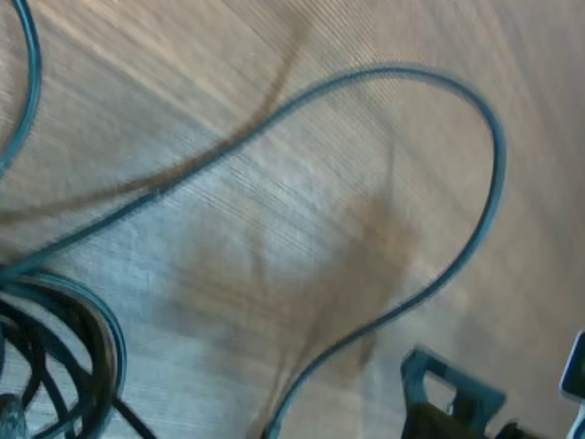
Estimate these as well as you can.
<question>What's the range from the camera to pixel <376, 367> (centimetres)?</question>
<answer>33.4 centimetres</answer>
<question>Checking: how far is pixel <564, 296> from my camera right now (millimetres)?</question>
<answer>566 millimetres</answer>
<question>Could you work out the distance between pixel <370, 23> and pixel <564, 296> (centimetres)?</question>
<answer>43.3 centimetres</answer>
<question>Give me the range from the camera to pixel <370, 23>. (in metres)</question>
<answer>0.246 metres</answer>
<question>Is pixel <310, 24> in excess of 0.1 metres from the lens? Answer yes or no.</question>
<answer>yes</answer>
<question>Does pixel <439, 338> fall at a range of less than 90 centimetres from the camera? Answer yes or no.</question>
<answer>yes</answer>
